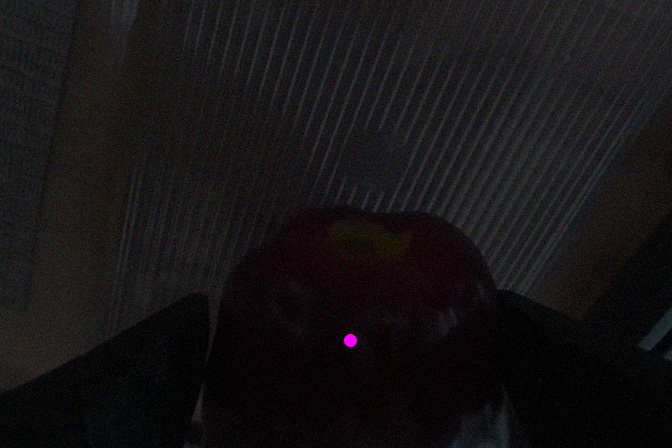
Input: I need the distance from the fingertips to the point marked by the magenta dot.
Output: about 2.6 cm
